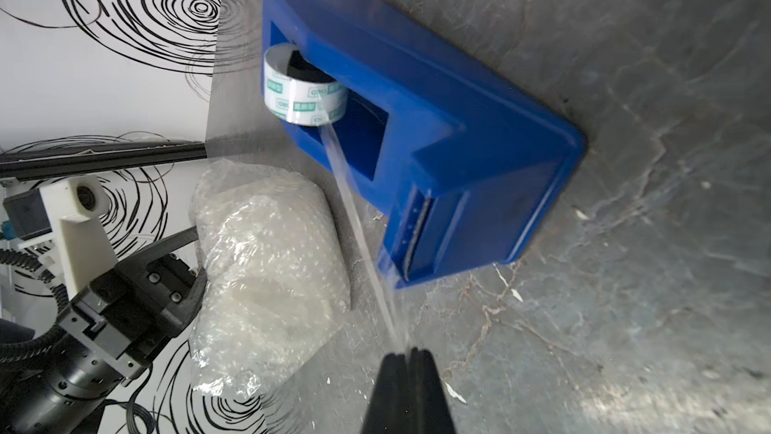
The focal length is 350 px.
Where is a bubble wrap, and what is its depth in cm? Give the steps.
Pixel: (276, 303)
Edge pixels: (208, 279), (348, 281)
Size in pixels = sqrt((348 - 208)^2 + (281 - 279)^2) = 140 px
Real size: about 9.7 cm
Depth = focal length * real size / size in pixels = 350 * 9.7 / 140 = 24.2 cm
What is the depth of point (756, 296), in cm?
9.2
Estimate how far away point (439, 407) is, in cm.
7.2
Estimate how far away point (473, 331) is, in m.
0.181
